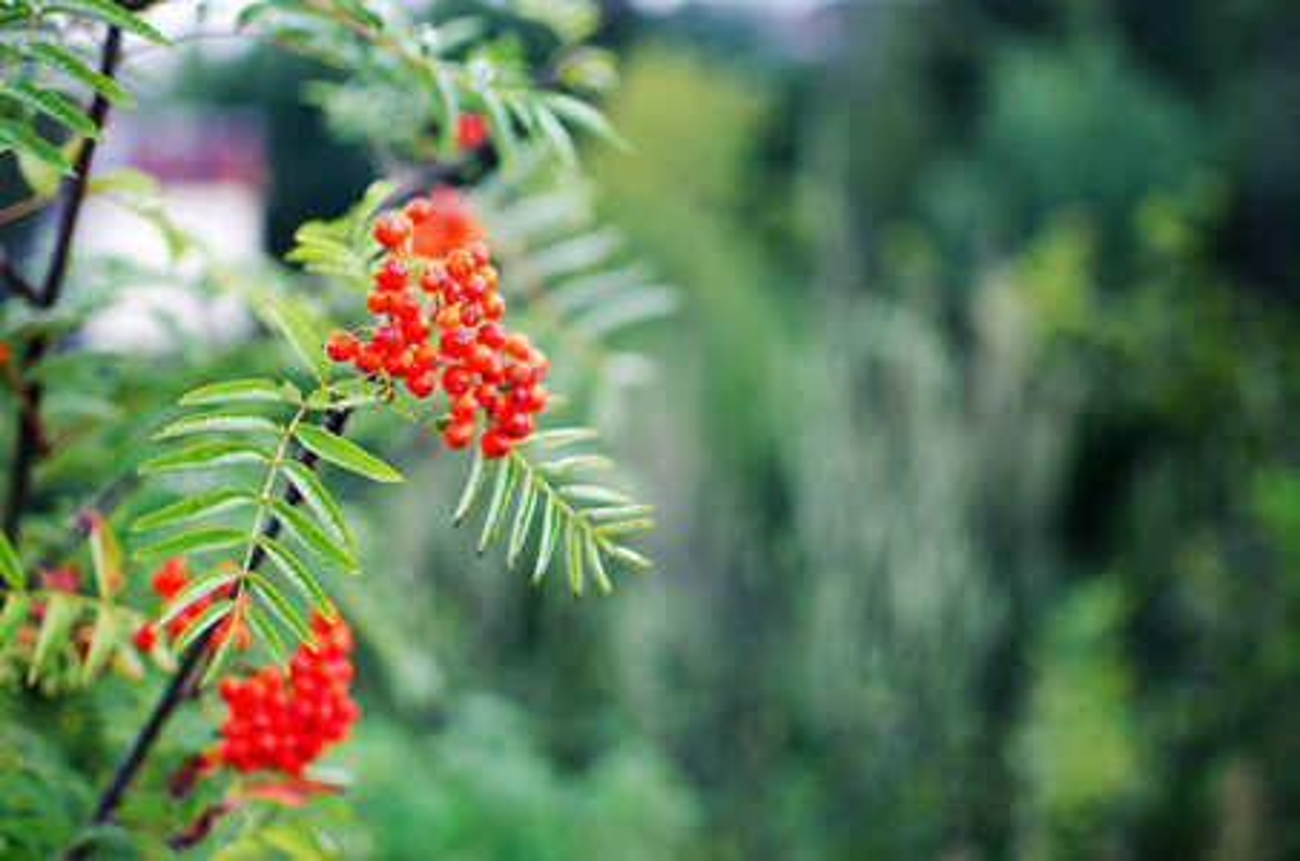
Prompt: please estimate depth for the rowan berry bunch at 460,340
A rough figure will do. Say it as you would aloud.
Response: Sixteen inches

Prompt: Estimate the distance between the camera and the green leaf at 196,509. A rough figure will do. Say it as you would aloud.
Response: Sixteen inches

